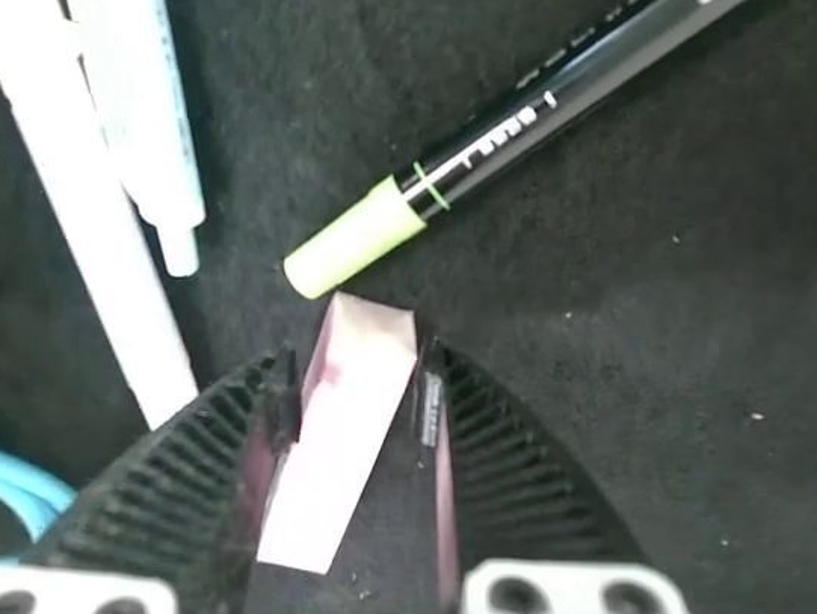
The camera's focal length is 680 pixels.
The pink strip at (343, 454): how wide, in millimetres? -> 17 millimetres
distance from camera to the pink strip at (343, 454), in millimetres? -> 137 millimetres
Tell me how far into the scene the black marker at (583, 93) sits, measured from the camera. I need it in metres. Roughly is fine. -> 0.11 metres
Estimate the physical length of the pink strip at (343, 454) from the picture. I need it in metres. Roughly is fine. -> 0.06 metres
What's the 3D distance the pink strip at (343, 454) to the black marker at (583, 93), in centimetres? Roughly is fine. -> 8 centimetres
